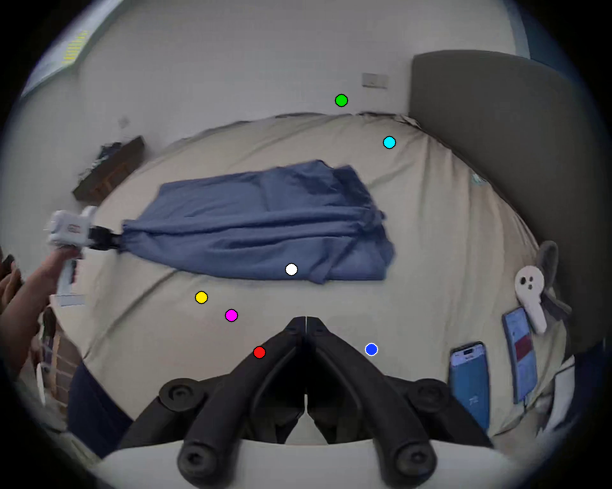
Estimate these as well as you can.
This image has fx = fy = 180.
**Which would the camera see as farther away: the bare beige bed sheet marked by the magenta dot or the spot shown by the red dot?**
the bare beige bed sheet marked by the magenta dot

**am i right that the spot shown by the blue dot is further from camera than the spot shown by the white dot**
no

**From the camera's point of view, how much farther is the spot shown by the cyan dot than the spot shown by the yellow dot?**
approximately 13.3 inches

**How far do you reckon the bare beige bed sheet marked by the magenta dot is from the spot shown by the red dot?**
approximately 6.4 inches

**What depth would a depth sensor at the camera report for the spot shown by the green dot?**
approximately 36.9 inches

